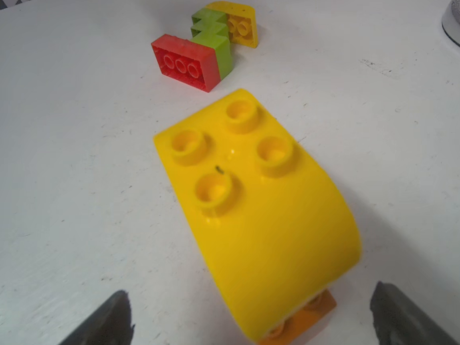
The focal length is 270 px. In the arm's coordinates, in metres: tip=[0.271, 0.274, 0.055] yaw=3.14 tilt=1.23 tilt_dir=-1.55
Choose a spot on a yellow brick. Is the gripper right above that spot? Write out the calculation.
Yellow brick: pixel (259, 207)
Going straight down, the gripper lands at: (246, 326)
Gap right in the picture ~ 0.006 m
Gap up in the picture ~ 0.007 m
Picture right, in the arm's axes = (cos(yaw), sin(yaw)) = (cos(3.14), sin(3.14)) = (-1.000, 0.002)
Picture up, in the arm's axes = (-sin(yaw), cos(yaw)) = (-0.002, -1.000)
Move = gap right * picture right + gap up * picture up = 0.006 * (-1.000, 0.002) + 0.007 * (-0.002, -1.000) = (-0.006, -0.007) m
New position = tip + move = (0.271, 0.274) + (-0.006, -0.007) = (0.265, 0.267) m
Length of the move = sqrt((-0.006)**2 + (-0.007)**2) = 0.009 m
Lined up (within 0.02 m)? 0.009 < 0.02, so yes
